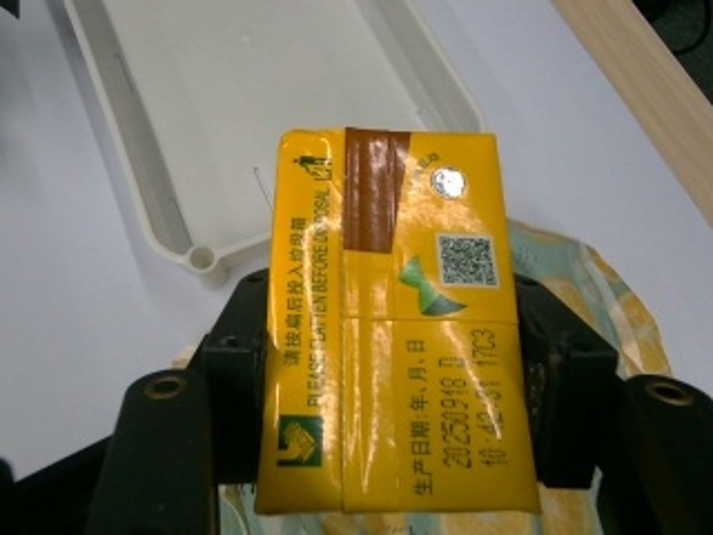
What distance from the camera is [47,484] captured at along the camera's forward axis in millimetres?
61

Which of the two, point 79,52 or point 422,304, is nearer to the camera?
point 422,304

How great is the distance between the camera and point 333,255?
0.09 meters

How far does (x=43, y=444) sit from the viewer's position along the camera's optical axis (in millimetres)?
249

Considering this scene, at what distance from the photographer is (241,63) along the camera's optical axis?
1.098 ft

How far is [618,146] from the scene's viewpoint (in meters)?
0.35

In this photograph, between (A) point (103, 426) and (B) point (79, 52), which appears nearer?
(A) point (103, 426)

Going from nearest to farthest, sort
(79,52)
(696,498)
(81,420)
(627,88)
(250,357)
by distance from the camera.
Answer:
1. (696,498)
2. (250,357)
3. (81,420)
4. (79,52)
5. (627,88)

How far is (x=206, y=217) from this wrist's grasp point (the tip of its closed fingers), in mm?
210

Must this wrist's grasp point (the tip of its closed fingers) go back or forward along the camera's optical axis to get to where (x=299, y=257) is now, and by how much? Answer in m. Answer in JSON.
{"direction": "back", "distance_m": 0.028}

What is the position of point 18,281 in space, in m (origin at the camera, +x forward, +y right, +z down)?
(0.274, -0.198, 0.008)

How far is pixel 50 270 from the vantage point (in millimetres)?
278

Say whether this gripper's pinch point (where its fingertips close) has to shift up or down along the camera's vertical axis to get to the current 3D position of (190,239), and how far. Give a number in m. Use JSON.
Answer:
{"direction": "up", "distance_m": 0.023}

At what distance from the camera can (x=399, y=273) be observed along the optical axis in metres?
0.08

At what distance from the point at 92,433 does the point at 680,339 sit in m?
0.35

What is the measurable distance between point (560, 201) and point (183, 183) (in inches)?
9.70

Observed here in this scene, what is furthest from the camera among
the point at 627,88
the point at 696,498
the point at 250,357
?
the point at 627,88

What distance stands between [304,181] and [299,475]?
0.165 feet

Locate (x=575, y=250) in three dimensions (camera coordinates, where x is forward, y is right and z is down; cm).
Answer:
(24.7, 11.0, -0.8)

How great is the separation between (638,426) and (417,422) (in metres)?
0.03

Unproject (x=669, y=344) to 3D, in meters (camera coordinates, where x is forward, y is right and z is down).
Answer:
(0.305, 0.193, 0.048)

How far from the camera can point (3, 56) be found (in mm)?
320

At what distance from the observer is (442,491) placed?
7.4 cm

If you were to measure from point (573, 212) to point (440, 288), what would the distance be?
279 millimetres

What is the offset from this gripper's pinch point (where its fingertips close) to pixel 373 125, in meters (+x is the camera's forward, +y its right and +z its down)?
(0.215, 0.006, -0.102)

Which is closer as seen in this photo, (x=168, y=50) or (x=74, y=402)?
(x=74, y=402)

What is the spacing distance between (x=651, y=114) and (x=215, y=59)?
31.8 cm
